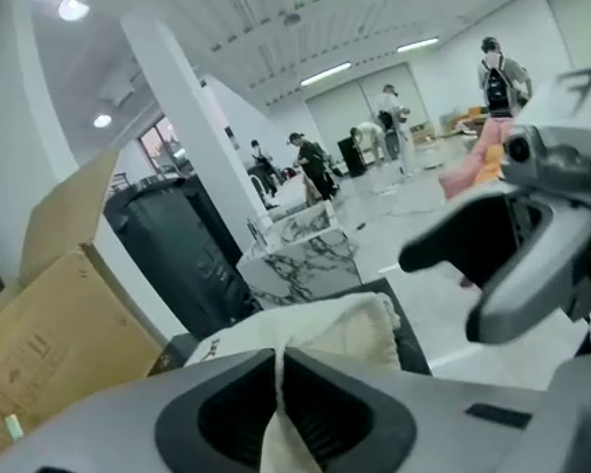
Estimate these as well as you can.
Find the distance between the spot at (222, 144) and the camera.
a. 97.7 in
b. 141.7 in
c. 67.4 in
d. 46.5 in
d
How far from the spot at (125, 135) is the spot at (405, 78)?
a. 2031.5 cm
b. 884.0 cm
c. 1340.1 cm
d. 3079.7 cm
b
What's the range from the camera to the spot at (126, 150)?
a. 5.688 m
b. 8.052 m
a
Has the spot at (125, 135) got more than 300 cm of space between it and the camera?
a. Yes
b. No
a
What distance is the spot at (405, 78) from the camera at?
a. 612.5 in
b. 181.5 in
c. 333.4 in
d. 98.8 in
b
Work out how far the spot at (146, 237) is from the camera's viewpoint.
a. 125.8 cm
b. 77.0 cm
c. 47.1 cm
b
